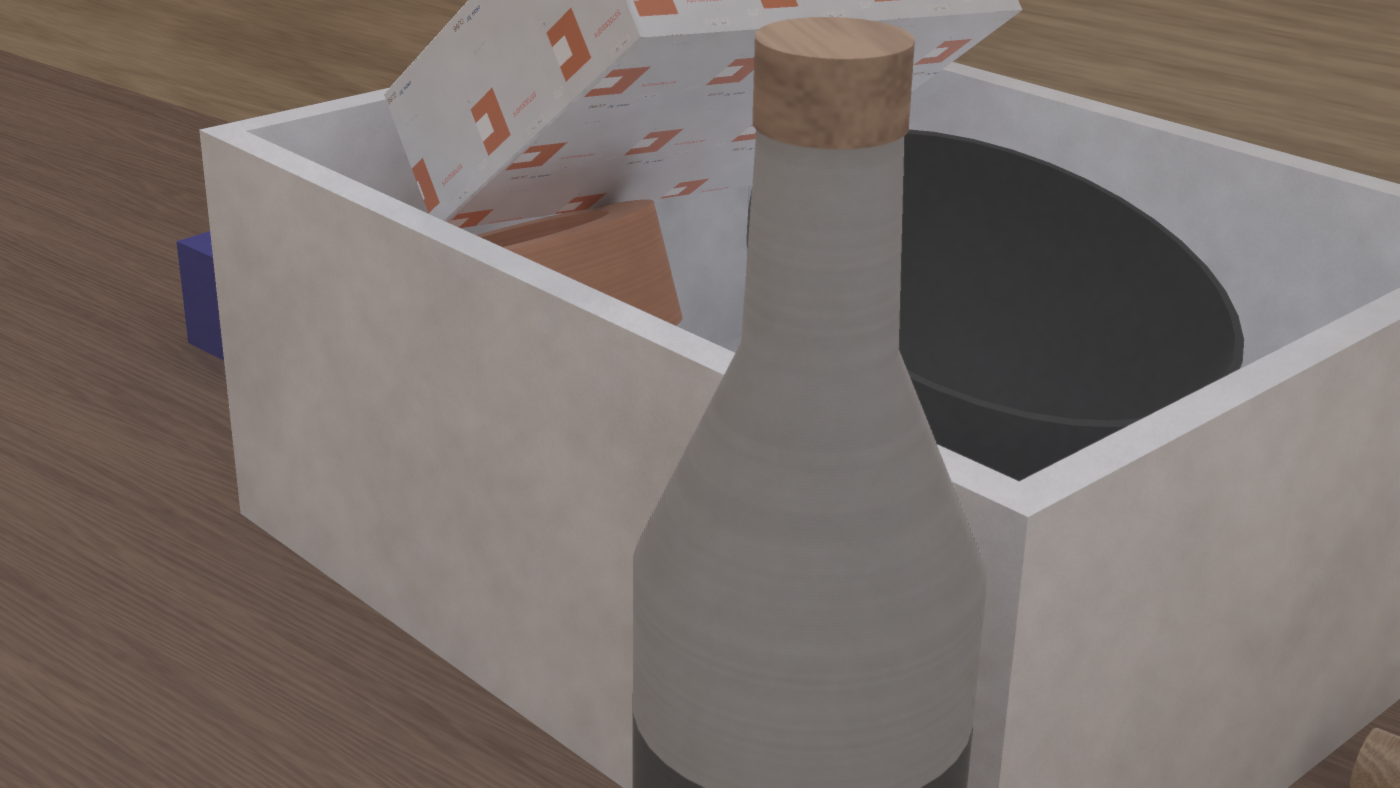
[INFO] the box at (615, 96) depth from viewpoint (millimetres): 643
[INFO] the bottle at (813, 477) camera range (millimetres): 358
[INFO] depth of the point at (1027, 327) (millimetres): 641
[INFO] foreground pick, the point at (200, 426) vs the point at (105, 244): point at (200, 426)
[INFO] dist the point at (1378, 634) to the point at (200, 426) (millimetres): 521
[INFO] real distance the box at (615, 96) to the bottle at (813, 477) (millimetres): 314
